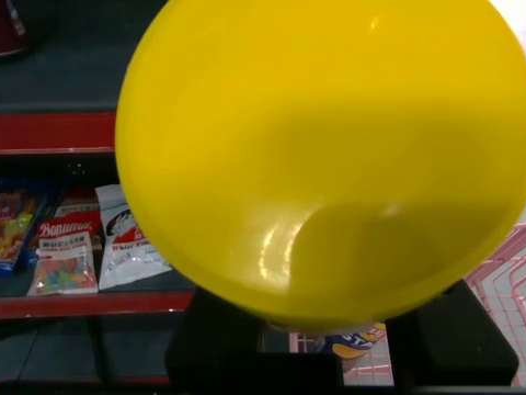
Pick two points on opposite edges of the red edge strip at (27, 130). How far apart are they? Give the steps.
Physical size ≈ 3.9 cm
Opposite edges: (27, 115), (28, 153)
Apparent size = √((28 − 27)² + (153 − 115)²) = 38 px
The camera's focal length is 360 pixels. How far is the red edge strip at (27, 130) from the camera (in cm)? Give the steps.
Depth = focal length × physical size ÷ apparent size = 360 × 3.9 ÷ 38 = 36.9 cm
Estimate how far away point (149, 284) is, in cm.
68.8
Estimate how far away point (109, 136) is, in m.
0.361
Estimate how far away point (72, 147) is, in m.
0.366
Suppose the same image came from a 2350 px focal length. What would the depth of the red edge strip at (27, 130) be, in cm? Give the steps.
Depth = focal length × physical size ÷ apparent size = 2350 × 3.9 ÷ 38 = 241.2 cm
